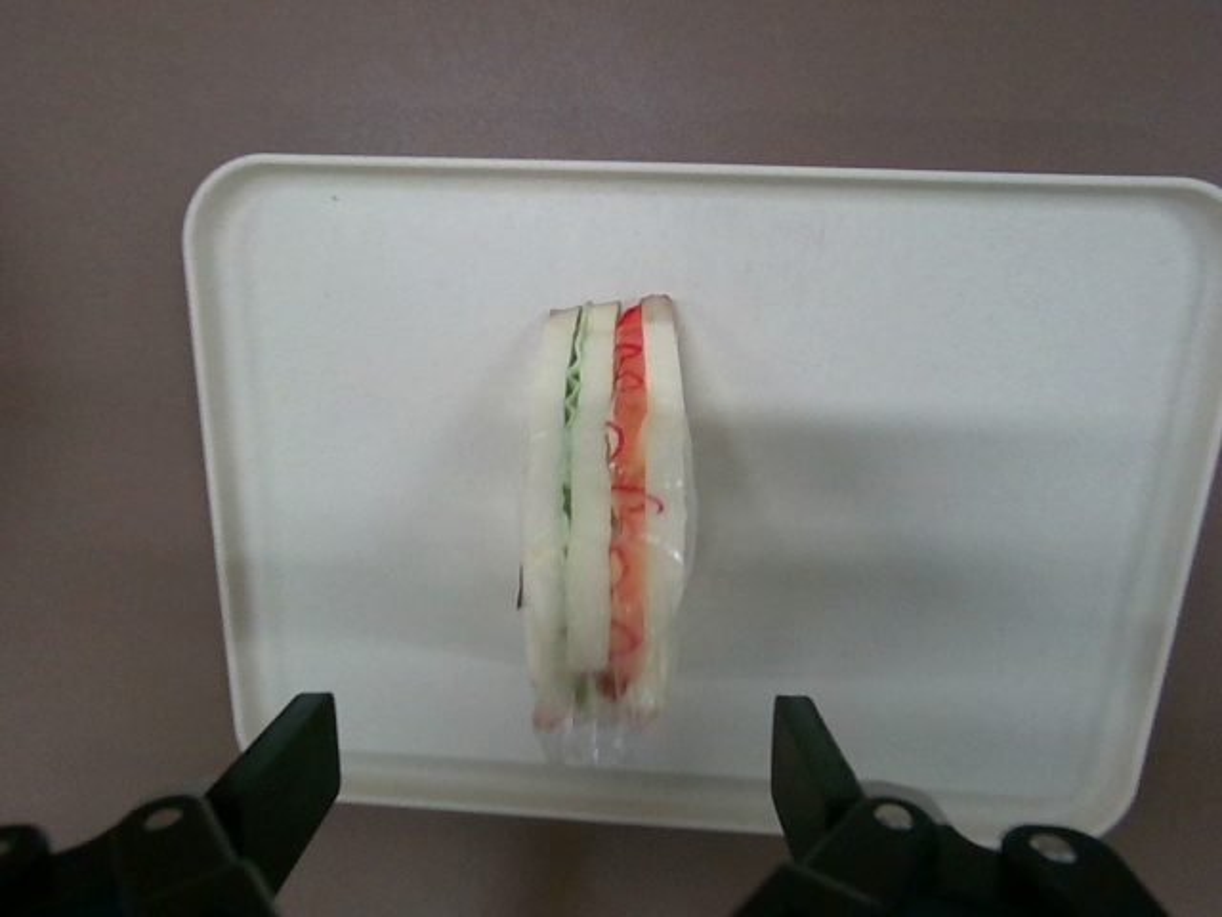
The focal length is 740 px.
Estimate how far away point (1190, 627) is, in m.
0.29
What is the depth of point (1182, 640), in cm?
29.1
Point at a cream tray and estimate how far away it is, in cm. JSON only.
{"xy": [917, 383], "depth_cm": 27.4}
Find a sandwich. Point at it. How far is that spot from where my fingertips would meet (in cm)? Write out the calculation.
Where the fingertips would meet: at (561, 705), depth ≈ 16.3 cm
Sandwich: at (606, 516), depth ≈ 21.0 cm
Forward = object depth - fingertip depth = 21.0 - 16.3 = 4.7 cm
Right of the fingertips ≈ 0.9 cm
Down from the fingertips ≈ -3.9 cm
Distance = √(forward² + right² + down²) = √(4.7² + 0.9² + (-3.9)²) = 6.2 cm
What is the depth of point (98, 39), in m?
0.27
